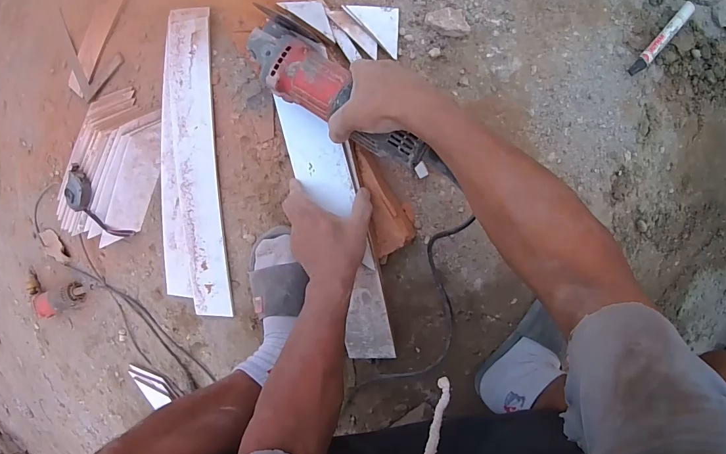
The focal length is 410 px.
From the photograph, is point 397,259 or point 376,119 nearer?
point 376,119

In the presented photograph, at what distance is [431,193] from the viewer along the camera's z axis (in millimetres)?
531

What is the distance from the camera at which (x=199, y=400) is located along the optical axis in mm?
409

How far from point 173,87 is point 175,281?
0.333 m

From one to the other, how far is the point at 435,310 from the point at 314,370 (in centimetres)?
25.2

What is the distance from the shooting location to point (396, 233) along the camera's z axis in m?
0.513

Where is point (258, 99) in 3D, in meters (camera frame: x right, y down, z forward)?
(-0.153, -0.189, 0.563)

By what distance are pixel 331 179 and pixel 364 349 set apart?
0.249 meters

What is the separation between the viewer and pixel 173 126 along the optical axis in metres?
0.576

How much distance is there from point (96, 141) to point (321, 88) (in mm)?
485

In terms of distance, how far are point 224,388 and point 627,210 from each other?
1.851 feet

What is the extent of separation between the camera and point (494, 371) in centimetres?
52.7

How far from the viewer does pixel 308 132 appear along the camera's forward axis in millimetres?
487

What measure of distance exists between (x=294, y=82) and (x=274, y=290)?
294 mm

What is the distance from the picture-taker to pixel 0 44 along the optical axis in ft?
2.377

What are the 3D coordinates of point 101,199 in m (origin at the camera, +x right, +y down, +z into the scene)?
(-0.478, -0.046, 0.630)

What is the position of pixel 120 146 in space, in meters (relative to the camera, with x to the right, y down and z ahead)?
(-0.408, -0.133, 0.585)

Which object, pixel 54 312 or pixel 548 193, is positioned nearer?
pixel 548 193

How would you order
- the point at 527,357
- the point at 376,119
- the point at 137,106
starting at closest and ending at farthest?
the point at 376,119 → the point at 527,357 → the point at 137,106

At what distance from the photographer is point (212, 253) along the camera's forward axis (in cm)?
63.3

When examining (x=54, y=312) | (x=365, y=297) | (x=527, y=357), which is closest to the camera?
(x=527, y=357)

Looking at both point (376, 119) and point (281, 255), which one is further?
point (281, 255)

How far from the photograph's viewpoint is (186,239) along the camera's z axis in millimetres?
632
